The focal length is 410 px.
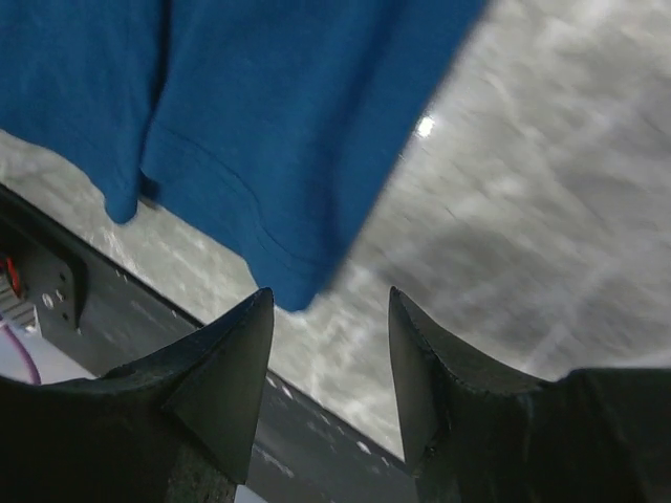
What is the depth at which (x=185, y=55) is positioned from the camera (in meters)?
0.162

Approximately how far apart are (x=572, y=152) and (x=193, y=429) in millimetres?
126

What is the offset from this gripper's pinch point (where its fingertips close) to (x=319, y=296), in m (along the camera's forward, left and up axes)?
(0.045, 0.006, -0.003)

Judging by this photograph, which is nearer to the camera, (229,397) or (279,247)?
(229,397)

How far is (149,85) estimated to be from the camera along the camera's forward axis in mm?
175

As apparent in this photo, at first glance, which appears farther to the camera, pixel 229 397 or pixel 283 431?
pixel 283 431

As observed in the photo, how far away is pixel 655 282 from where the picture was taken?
13.0 centimetres

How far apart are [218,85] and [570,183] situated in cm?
13.3

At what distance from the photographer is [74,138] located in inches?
8.47

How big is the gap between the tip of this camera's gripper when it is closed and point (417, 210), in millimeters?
47

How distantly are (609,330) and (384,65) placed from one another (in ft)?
0.392

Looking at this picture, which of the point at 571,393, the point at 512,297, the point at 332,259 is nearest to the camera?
the point at 571,393

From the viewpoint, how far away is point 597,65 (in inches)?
4.47

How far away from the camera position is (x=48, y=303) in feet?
0.986

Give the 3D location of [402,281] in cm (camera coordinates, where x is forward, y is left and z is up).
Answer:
(17.2, -2.4, -1.3)

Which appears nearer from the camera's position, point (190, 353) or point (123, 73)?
point (190, 353)

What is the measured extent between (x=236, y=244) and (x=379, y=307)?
74 mm

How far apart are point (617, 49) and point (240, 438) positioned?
0.472ft

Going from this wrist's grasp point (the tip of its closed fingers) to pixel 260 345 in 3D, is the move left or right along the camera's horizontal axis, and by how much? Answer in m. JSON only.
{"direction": "left", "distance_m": 0.020}

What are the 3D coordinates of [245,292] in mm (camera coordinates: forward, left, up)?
(218, 52, -23)

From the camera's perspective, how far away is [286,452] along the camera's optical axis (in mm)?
259

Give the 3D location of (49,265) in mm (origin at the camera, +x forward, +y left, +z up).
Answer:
(274, 198, -11)

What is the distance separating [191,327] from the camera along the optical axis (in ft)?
0.821

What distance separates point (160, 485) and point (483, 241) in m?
0.123

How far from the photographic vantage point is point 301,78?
0.480ft

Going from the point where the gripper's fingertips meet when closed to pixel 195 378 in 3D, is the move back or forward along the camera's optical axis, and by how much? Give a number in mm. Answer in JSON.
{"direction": "back", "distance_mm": 74}

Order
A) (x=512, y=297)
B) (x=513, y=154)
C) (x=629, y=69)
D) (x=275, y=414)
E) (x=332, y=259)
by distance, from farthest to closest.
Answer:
(x=275, y=414) > (x=332, y=259) > (x=512, y=297) > (x=513, y=154) > (x=629, y=69)
